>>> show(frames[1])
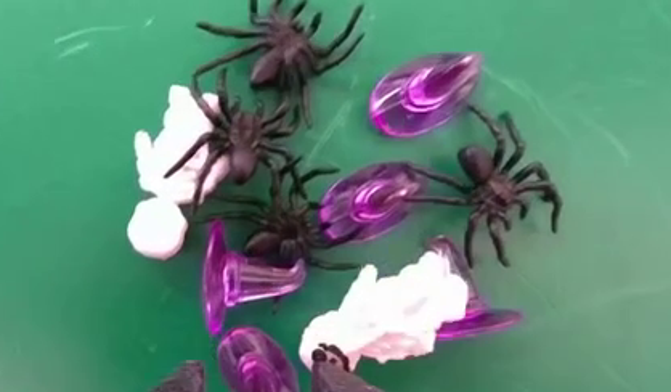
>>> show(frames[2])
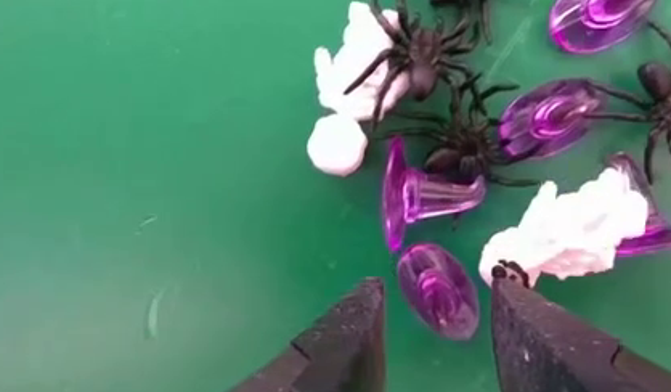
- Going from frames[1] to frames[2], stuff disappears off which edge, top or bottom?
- Top
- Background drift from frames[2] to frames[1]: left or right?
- Left
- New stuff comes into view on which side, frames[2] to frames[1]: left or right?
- Right
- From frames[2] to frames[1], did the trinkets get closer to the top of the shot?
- No
